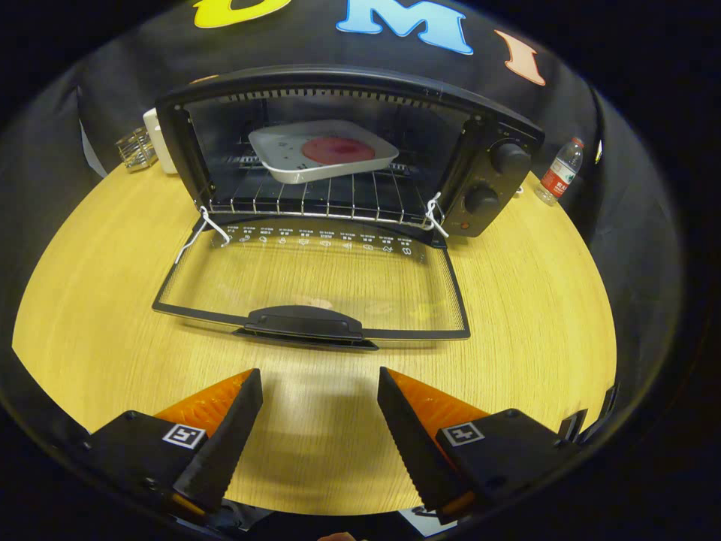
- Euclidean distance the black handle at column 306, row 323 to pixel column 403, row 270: 13 cm
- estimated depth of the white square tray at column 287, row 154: 23 cm
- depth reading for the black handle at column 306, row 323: 16 cm
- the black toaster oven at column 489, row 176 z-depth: 19 cm
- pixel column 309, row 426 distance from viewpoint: 15 cm
